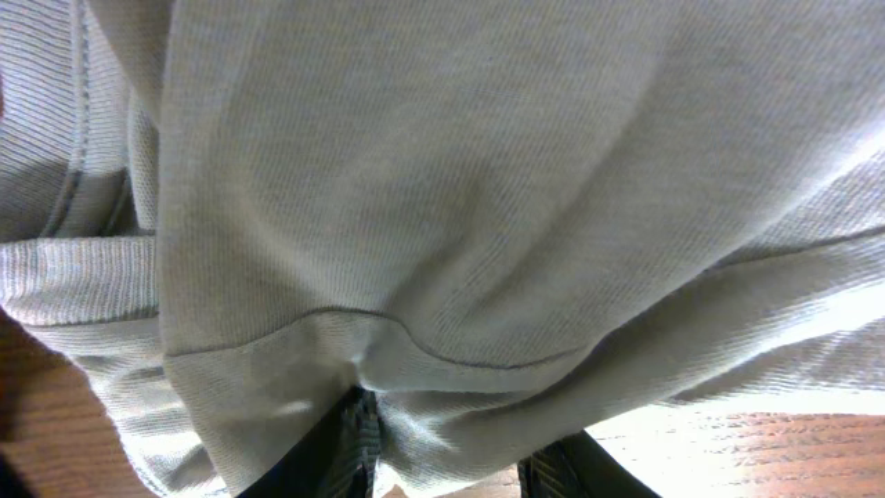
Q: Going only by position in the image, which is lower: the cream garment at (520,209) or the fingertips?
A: The fingertips are lower in the image.
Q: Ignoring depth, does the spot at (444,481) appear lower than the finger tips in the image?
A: Yes.
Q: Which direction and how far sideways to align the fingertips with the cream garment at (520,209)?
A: Best guess: 1.1 cm right.
